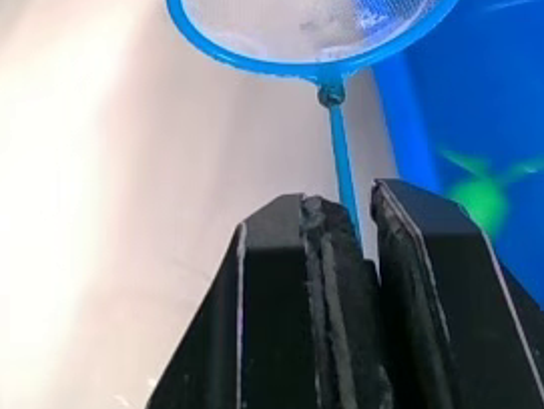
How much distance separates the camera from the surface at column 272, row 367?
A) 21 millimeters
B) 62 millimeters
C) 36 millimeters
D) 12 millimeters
B

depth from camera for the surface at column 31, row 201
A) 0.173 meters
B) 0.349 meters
B

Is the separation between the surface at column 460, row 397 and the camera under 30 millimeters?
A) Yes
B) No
B

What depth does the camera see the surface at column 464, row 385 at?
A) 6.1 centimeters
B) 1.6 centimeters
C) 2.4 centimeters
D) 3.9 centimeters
A

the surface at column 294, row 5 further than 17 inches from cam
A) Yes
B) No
B

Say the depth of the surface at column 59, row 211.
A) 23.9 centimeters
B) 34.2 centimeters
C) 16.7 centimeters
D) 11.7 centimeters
B

